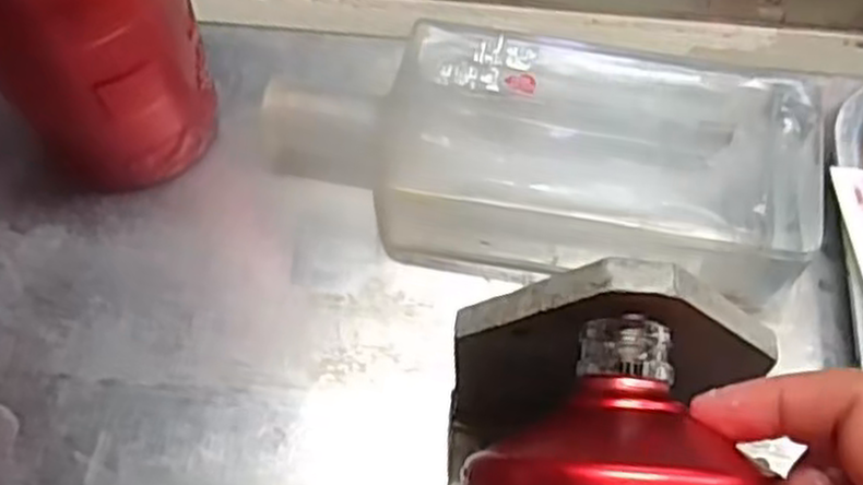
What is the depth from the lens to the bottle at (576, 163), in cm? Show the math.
Opposite edges: (265, 113), (824, 202)
Real span across the line of sight ≈ 23.4 cm
Apparent span = √((824 - 265)² + (202 - 113)²) = 566 px
Focal length ≈ 860 px
Depth = focal length · real span / apparent span = 860 · 23.4 / 566 = 35.6 cm
